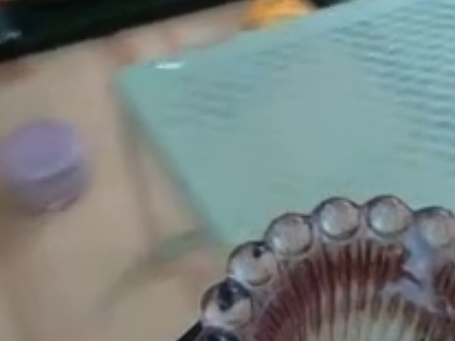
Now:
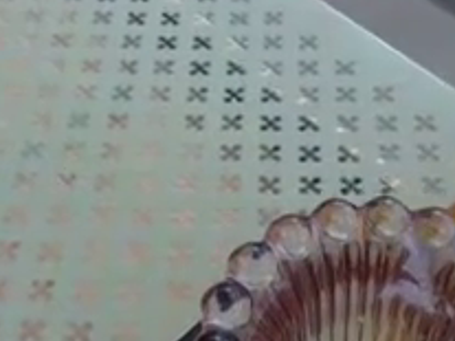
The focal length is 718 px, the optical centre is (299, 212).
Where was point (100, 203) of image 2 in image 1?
out of view
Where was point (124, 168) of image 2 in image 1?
out of view
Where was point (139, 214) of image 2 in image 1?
out of view
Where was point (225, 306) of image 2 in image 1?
on the gripper
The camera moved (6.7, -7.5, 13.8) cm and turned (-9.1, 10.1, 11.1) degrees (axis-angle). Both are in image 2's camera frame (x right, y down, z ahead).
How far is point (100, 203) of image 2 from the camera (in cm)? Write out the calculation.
In image 1: out of view, so can't triangulate
Estimated depth: about 19.2 cm
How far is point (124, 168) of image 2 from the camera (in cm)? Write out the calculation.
In image 1: out of view, so can't triangulate
Estimated depth: about 19.9 cm
